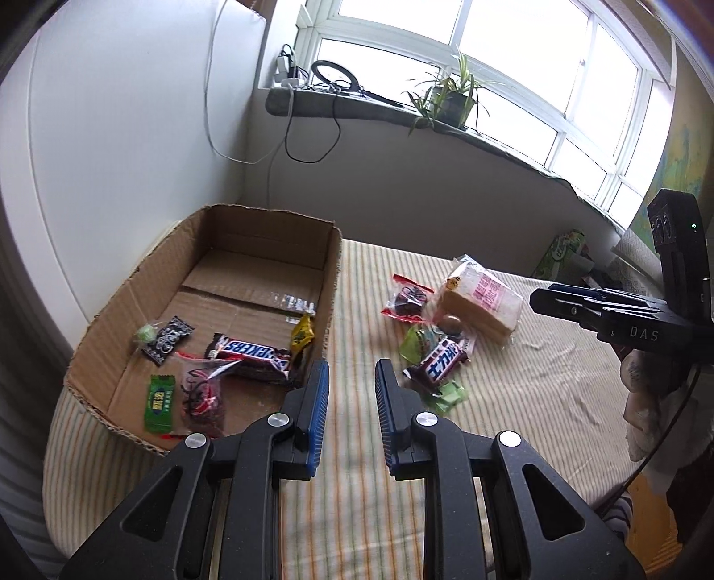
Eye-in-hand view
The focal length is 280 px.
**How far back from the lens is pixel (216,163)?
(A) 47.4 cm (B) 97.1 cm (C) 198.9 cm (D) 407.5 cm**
A

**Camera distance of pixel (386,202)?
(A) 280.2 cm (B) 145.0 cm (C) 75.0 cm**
C

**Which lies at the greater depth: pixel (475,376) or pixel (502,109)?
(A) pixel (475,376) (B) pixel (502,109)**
B

